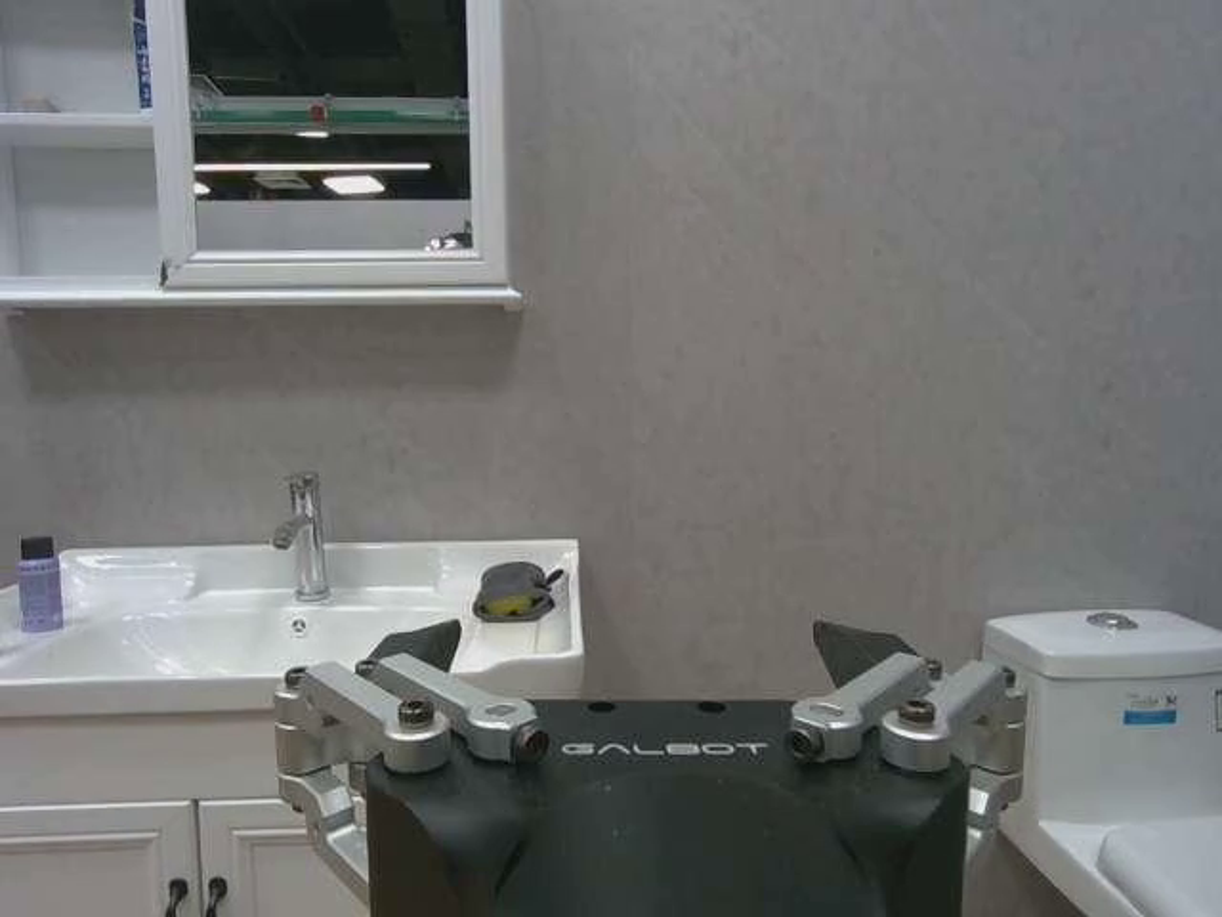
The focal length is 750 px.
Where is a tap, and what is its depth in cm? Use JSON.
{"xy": [298, 530], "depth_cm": 104.6}
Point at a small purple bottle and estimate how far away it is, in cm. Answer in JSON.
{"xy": [41, 593], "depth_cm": 95.6}
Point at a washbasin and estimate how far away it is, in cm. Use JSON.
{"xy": [172, 629], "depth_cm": 102.4}
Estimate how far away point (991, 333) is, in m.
1.103
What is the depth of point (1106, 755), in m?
1.007
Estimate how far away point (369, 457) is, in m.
1.136
